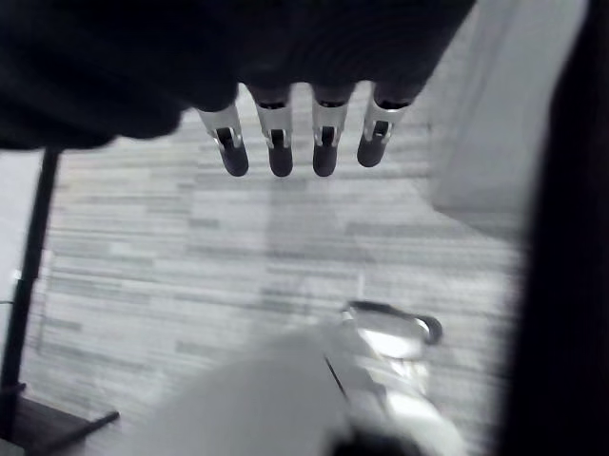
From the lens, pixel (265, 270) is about 0.677 meters away.
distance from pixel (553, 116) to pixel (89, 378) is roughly 1.026 meters
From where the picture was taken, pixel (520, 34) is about 0.195 meters away.
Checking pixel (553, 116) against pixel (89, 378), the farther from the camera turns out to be pixel (89, 378).
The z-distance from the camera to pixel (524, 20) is 0.190 meters.
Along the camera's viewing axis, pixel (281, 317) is 0.638 meters out.
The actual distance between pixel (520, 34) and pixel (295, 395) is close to 0.267 meters.
